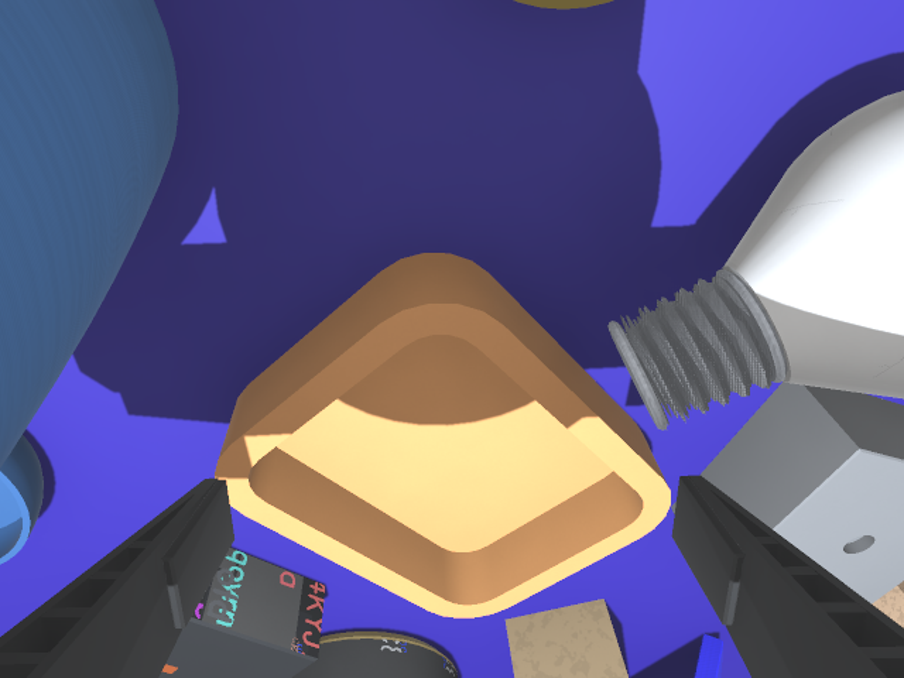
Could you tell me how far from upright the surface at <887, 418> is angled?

0 degrees.

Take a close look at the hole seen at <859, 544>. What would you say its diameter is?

1 centimetre.

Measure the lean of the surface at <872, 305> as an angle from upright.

45 degrees.

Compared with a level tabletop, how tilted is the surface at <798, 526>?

0 degrees.

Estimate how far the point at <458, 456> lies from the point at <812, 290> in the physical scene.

10 centimetres.

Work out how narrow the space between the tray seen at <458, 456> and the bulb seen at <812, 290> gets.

1 centimetre.

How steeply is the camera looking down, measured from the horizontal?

54 degrees.

